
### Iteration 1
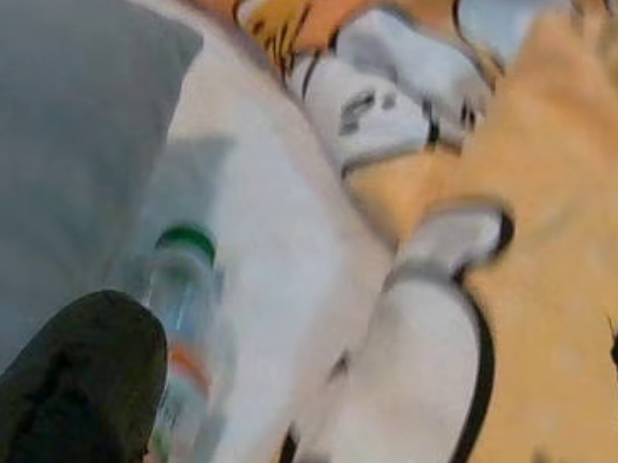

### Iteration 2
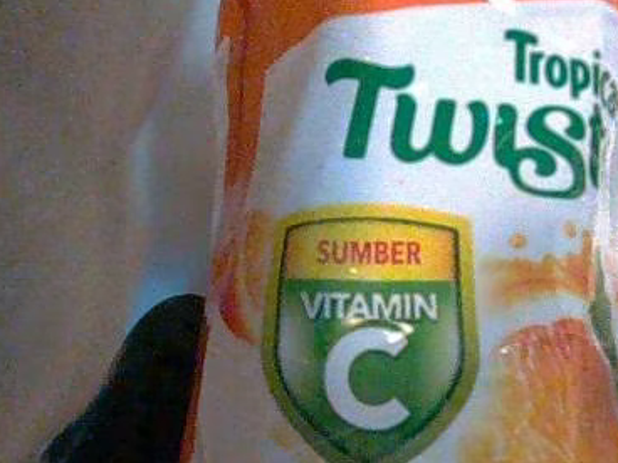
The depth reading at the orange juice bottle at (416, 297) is 6.0 cm.
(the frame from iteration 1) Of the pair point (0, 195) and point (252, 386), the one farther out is point (252, 386).
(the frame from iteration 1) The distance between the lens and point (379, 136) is 38.0 cm.
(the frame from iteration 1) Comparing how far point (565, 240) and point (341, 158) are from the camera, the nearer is point (565, 240).
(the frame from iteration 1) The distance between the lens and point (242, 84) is 46.5 cm.
